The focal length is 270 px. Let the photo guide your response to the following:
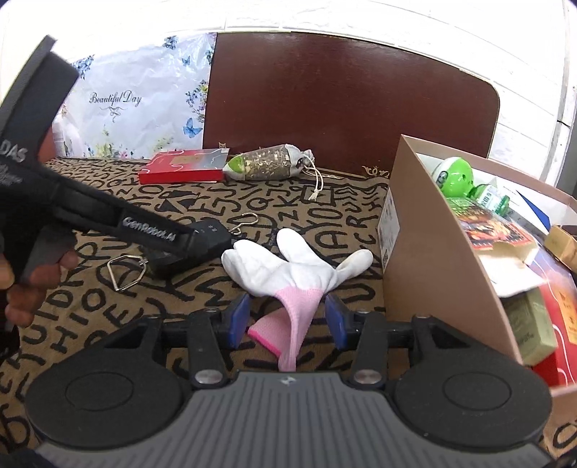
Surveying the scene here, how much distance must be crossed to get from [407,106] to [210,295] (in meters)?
0.382

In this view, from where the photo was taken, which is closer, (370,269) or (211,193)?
(370,269)

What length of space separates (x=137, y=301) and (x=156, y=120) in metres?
0.392

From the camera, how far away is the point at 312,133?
0.415 metres

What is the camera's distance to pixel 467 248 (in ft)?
0.316

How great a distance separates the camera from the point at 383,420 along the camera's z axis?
0.041m

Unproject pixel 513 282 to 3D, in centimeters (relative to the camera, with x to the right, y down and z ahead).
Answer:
(12.1, 2.6, 10.5)

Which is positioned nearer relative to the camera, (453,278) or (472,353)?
(472,353)

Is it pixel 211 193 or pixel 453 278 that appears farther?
pixel 211 193

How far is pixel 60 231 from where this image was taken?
11.1 centimetres

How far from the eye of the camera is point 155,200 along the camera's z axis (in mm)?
336

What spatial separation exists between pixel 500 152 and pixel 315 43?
1.322 ft

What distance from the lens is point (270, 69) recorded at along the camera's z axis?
370 millimetres

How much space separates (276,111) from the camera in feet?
1.332

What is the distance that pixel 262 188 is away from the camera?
1.229 feet

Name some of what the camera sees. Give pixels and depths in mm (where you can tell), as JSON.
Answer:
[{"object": "cardboard box", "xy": [432, 259], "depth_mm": 133}, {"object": "floral plastic sheet", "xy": [137, 100], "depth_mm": 427}, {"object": "white glove", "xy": [295, 266]}]

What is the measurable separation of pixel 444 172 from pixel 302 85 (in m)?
0.275

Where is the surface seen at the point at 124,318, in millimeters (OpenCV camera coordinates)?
(-131, 68, 180)
